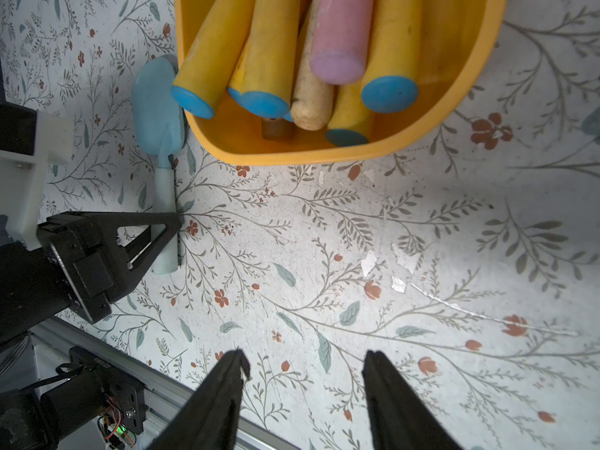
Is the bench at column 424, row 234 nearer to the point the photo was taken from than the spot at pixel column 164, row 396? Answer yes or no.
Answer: yes
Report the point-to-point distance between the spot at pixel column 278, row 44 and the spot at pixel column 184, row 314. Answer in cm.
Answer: 27.3 cm
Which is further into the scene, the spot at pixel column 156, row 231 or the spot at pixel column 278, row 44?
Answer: the spot at pixel column 156, row 231
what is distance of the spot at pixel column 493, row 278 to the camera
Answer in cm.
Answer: 14.8 cm
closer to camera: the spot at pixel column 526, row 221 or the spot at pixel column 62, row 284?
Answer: the spot at pixel column 526, row 221
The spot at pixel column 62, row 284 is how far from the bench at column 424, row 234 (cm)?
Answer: 27.0 cm
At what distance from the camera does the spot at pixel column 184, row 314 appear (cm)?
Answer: 29.3 cm
